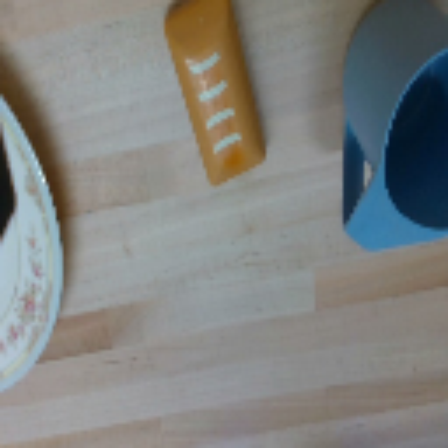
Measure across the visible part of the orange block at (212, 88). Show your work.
Actual size ~ 4.0 cm
Opposite edges: (188, 95), (245, 80)
Size in the image = sqrt((245 - 188)**2 + (95 - 80)**2) = 59 px
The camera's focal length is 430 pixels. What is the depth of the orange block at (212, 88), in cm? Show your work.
Distance from the camera = focal length * actual size / size in the image = 430 * 4.0 / 59 = 29.2 cm
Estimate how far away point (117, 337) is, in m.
0.398
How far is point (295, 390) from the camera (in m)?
0.421
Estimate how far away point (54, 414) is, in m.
0.432
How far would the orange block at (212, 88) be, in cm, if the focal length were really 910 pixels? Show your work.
Distance from the camera = focal length * actual size / size in the image = 910 * 4.0 / 59 = 61.7 cm
